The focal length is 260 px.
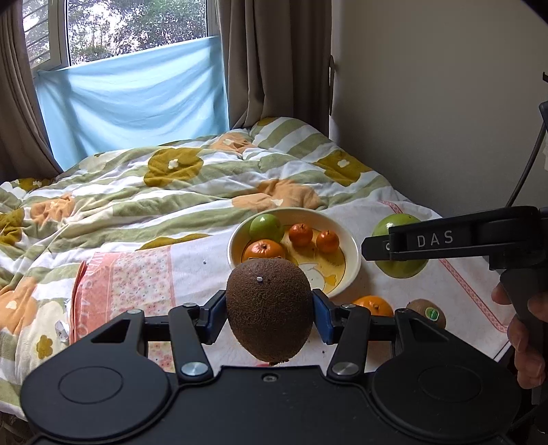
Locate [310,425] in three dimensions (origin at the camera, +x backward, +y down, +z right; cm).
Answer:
(-4.3, 4.0, 0.8)

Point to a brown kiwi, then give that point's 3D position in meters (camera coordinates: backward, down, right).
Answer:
(269, 308), at (-0.120, 0.034, 0.000)

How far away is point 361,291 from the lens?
14.20 inches

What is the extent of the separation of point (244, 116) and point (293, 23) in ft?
2.05

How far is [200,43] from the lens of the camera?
43.58 inches

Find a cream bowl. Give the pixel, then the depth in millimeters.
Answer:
(354, 260), 369 millimeters

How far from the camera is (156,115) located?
1293 mm

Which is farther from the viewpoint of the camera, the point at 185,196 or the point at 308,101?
the point at 308,101

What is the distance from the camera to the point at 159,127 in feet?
4.40

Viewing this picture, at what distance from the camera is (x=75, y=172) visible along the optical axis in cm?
104.6

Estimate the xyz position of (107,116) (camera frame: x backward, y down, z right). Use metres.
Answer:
(-1.165, -0.722, -0.967)

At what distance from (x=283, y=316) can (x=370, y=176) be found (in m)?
0.89

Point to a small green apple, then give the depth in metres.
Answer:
(266, 227), 0.391 metres

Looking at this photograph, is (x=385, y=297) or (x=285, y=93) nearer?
(x=385, y=297)

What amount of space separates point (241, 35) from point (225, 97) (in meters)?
0.42

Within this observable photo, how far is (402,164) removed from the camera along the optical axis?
103.3 centimetres

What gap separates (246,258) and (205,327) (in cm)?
25.5

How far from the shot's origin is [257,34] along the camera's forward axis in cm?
95.0

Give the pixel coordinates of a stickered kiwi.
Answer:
(426, 312)

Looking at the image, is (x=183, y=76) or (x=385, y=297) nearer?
(x=385, y=297)

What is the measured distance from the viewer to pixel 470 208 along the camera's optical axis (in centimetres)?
74.5
